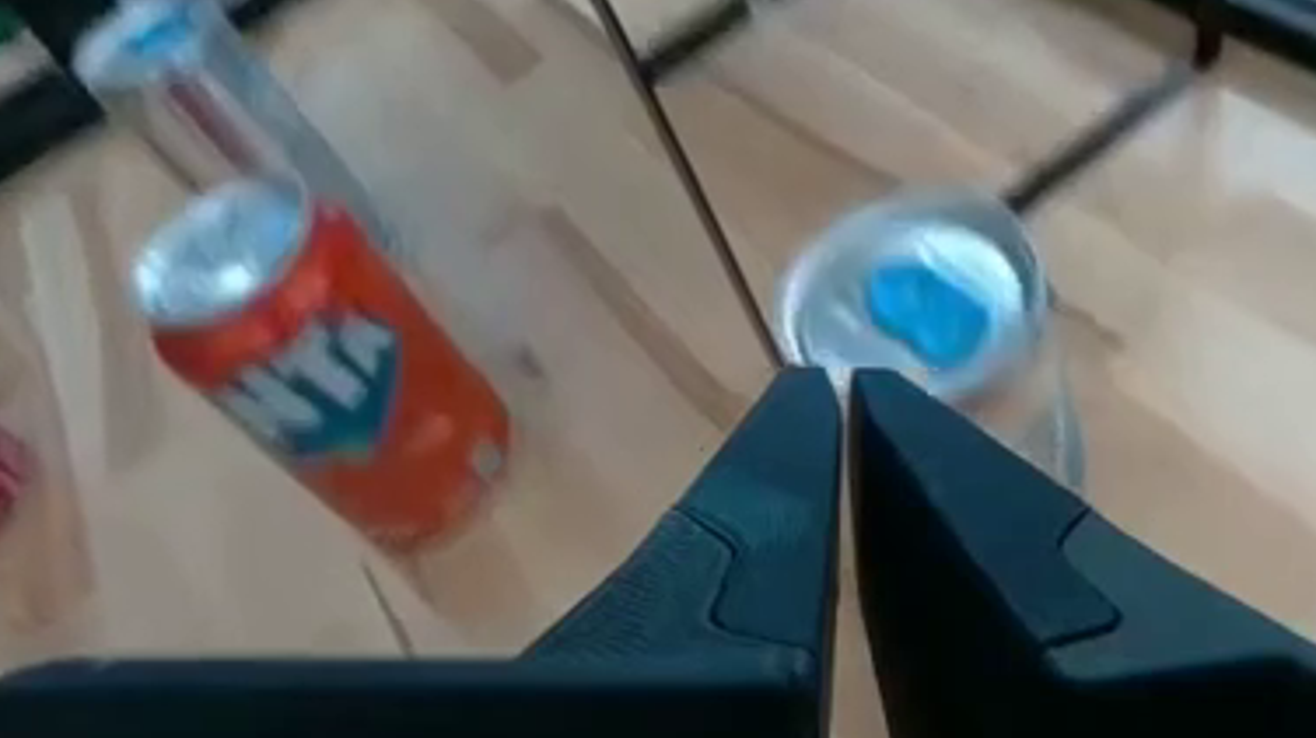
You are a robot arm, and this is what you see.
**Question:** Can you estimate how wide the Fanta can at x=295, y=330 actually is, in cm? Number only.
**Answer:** 6.0

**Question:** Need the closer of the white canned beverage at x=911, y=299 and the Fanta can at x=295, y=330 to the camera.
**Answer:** white canned beverage

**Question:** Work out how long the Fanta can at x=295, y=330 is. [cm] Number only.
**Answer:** 13.0

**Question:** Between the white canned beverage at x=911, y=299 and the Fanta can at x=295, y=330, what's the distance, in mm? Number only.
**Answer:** 180

